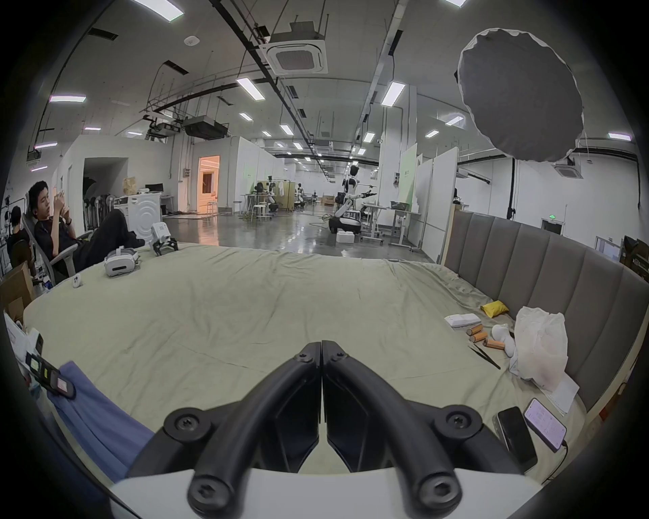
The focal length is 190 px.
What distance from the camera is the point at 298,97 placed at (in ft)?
17.035

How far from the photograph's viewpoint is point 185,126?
4233mm

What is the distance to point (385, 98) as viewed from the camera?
10.676 ft

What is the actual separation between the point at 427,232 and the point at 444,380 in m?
3.157

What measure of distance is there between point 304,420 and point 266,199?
665.6cm

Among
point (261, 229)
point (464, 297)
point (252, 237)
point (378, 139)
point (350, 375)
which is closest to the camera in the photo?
point (350, 375)

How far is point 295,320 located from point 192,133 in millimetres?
7748

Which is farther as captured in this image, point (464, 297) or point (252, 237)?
point (252, 237)

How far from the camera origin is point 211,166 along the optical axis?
19.412ft

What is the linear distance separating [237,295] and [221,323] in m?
0.148

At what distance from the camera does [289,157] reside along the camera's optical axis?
6601mm

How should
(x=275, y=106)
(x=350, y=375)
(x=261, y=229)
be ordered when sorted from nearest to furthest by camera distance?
(x=350, y=375) → (x=261, y=229) → (x=275, y=106)

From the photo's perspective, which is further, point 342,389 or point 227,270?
point 227,270

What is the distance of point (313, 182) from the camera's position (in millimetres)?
6736

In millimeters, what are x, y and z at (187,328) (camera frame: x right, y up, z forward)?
(-336, -167, 375)

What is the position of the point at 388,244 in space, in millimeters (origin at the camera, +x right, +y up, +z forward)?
(1295, 326, 3764)

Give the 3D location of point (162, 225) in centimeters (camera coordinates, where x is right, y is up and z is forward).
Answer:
(-95.3, 20.5, 85.0)

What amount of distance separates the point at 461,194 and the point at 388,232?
516.4 cm

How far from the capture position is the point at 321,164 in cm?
658.7

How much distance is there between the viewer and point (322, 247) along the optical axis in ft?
10.332

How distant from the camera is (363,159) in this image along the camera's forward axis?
256.99 inches

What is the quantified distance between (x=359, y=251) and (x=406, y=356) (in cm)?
272.9

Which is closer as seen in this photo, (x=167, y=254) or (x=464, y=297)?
(x=464, y=297)
